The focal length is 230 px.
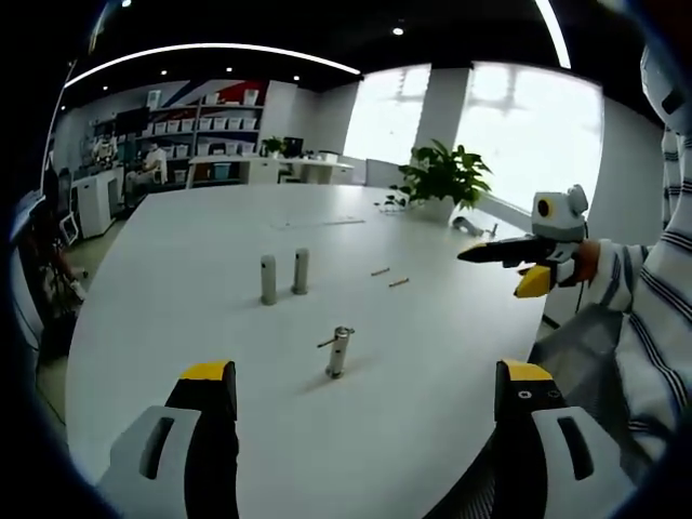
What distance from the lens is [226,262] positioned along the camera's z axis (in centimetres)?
35.4

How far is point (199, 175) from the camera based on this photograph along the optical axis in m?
3.603

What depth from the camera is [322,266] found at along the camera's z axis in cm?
41.1

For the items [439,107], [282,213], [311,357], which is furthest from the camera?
[439,107]

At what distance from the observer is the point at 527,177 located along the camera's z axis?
1.842m

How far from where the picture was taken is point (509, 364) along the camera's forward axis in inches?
3.44

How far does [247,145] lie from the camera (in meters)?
3.989

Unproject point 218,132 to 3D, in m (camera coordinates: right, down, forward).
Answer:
(-3.035, -2.794, 3.543)

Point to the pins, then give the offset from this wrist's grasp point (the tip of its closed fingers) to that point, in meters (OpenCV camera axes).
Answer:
(270,279), offset (-0.120, -0.039, 0.160)

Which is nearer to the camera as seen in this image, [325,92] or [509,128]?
[509,128]

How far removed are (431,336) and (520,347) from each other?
0.560 feet

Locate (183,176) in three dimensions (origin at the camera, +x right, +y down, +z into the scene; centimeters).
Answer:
(-368.5, -180.3, 338.0)

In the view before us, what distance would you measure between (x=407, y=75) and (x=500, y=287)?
385.3 cm

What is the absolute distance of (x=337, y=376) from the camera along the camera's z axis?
0.709ft

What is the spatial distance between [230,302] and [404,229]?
57.9 cm

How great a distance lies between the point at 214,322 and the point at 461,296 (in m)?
0.416

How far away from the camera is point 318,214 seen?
686mm

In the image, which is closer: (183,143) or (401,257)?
(401,257)
